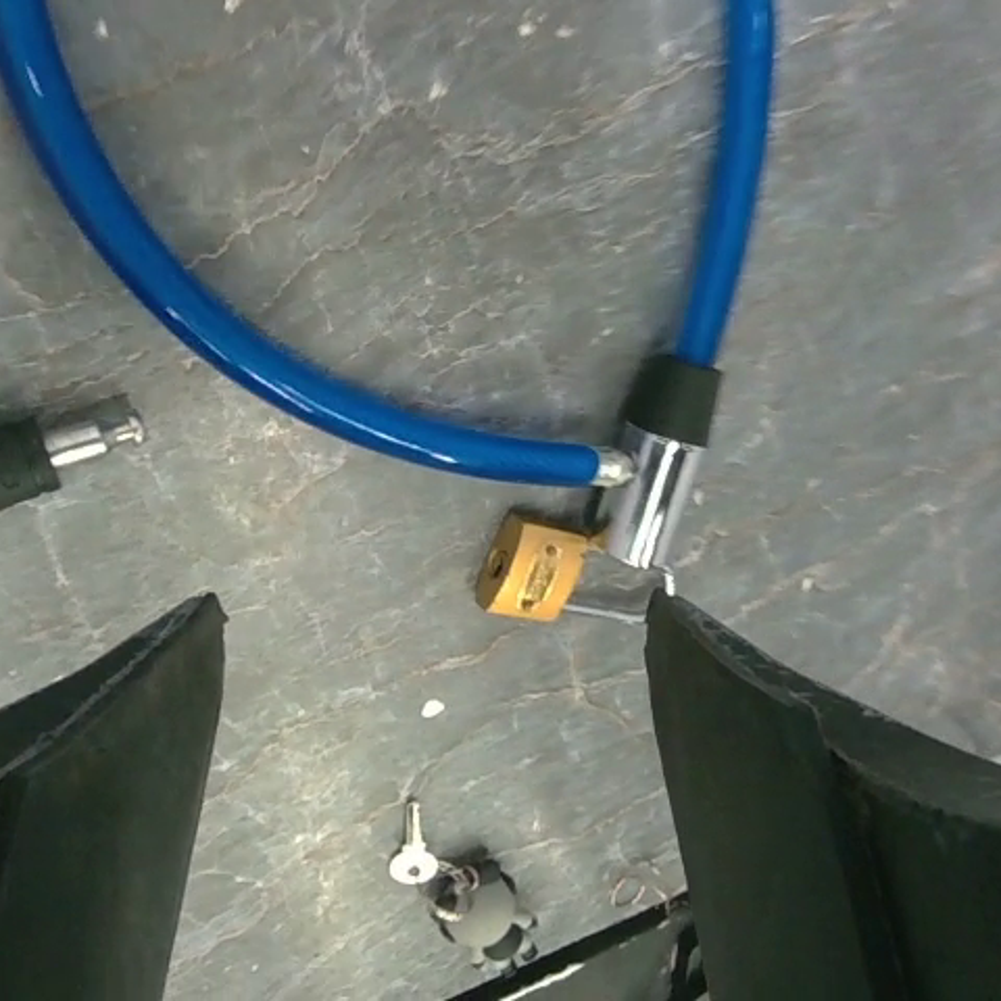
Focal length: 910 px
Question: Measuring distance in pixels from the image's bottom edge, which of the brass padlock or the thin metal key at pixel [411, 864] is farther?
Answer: the brass padlock

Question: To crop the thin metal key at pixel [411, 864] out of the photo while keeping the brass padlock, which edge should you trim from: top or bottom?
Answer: bottom

